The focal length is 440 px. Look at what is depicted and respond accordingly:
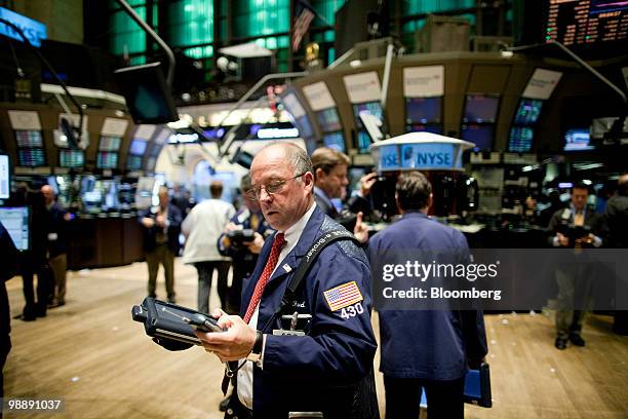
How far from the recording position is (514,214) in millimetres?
5965

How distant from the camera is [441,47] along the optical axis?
27.2ft

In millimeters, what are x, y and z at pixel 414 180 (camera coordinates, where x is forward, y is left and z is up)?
(2277, -520, 152)

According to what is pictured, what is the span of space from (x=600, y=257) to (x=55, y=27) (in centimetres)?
434

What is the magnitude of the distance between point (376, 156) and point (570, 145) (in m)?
3.82

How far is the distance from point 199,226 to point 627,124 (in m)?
3.83

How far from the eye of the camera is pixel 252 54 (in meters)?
6.91

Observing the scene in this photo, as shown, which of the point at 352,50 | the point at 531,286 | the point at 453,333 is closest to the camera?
the point at 453,333

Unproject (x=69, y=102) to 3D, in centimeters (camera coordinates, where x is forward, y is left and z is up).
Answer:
(1227, 685, 300)

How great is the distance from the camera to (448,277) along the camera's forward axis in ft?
7.00

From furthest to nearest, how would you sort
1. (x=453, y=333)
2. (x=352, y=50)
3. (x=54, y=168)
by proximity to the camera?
(x=54, y=168) > (x=352, y=50) > (x=453, y=333)

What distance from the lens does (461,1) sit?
11570 millimetres

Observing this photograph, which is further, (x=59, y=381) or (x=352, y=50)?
(x=352, y=50)

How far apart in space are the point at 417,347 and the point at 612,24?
7.27ft

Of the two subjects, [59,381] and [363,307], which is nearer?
[363,307]

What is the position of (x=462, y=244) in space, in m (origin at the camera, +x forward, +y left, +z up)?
(2.15, -0.73, -0.17)

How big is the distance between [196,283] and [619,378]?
6.25 meters

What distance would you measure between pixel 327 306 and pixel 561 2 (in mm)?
2714

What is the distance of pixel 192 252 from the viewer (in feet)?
15.4

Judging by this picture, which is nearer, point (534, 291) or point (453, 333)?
point (453, 333)

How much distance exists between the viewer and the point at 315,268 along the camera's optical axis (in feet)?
4.20

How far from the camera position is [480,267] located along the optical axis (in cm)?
236

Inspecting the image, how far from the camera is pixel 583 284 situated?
3271 mm
